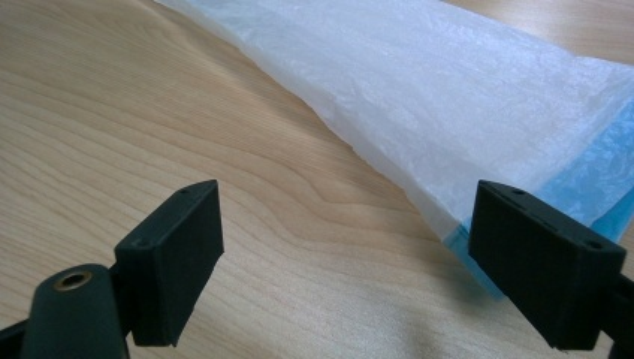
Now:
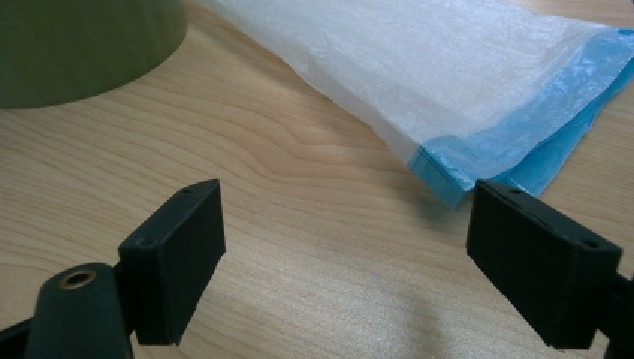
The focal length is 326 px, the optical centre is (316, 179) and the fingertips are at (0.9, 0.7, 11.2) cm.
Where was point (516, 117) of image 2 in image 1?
[562, 181]
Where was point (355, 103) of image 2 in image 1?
[386, 165]
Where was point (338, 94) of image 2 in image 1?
[367, 152]
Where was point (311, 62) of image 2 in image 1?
[338, 112]
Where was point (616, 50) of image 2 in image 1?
out of view
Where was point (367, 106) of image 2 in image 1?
[399, 170]
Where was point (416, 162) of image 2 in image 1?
[454, 241]
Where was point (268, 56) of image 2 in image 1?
[291, 97]
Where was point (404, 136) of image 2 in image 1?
[442, 211]
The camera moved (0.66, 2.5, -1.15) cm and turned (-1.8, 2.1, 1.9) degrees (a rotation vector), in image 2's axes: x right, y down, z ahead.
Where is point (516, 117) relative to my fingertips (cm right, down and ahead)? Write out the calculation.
Same point in image 1: (562, 181)
Lens distortion: small
Corrected for the turn = (562, 181) rotated by (1.8, -2.1, -1.9) degrees = (544, 163)
Parallax in y = 163 - 117 = 46 px
Pixels from centre = 163 - 179 = -16 px
Depth = (focal length * move down - pixels from centre * move ahead) / parallax = (326 * 2.5 - (-16) * (-1.15)) / 46 = (815 - 18.4) / 46 = 796.6 / 46 = 17.3 cm
Right of the camera = (x - centre x) * depth / focal length = (516 - 316) * 17.3 / 326 = 10.6 cm
Down from the camera = (y - centre y) * depth / focal length = (117 - 179) * 17.3 / 326 = -3.3 cm
Offset = (right, down, depth) - fingertips = (10.6, -3.3, 17.3) - (0.9, 0.7, 11.2) = (9.7, -4.0, 6.1) cm
Is that point where the fingertips would close? no
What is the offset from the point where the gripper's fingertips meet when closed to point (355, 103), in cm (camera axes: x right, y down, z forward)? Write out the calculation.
Same point in image 1: (386, 165)
Lens distortion: small
Corrected for the turn = (386, 165) rotated by (1.8, -2.1, -1.9) degrees = (373, 153)
Parallax in y = 153 - 103 = 50 px
Pixels from centre = 153 - 179 = -26 px
Depth = (focal length * move down - pixels from centre * move ahead) / parallax = (326 * 2.5 - (-26) * (-1.15)) / 50 = (815 - 29.9) / 50 = 785.1 / 50 = 15.7 cm
Right of the camera = (x - centre x) * depth / focal length = (355 - 316) * 15.7 / 326 = 1.9 cm
Down from the camera = (y - centre y) * depth / focal length = (103 - 179) * 15.7 / 326 = -3.7 cm
Offset = (right, down, depth) - fingertips = (1.9, -3.7, 15.7) - (0.9, 0.7, 11.2) = (1.0, -4.4, 4.5) cm
Is that point where the fingertips would close? no
